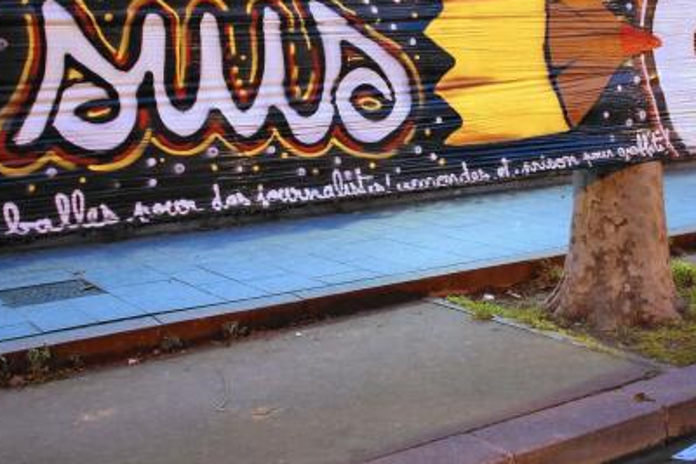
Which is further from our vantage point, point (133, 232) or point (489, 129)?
point (133, 232)

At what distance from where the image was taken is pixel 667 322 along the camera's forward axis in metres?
5.82

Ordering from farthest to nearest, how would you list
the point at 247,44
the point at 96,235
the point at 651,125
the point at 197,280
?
the point at 96,235
the point at 197,280
the point at 651,125
the point at 247,44

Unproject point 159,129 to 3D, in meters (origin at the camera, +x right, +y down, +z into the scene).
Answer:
(-0.96, -0.53, 4.74)

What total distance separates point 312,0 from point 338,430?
2356mm

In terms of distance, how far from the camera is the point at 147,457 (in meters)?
4.30

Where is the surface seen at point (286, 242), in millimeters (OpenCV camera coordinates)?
(-580, 95, 8836)

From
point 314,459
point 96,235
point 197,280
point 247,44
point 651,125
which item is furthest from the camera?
point 96,235

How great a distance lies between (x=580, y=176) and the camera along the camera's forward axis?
235 inches

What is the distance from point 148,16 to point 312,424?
220cm

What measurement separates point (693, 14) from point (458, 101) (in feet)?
6.94

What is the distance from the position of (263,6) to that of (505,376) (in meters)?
2.44

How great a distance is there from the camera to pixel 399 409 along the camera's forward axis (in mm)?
4719

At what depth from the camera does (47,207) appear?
4500 millimetres

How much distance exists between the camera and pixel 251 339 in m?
6.12

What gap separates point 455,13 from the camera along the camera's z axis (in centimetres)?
561

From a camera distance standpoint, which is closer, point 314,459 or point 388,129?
point 314,459

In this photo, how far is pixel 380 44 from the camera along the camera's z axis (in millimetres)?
5380

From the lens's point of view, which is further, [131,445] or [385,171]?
[385,171]

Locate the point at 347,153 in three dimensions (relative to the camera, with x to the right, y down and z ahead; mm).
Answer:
(0, -454, 5304)

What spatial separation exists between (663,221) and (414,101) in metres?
1.89

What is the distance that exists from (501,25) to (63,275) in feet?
14.0

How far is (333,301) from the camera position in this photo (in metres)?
6.60
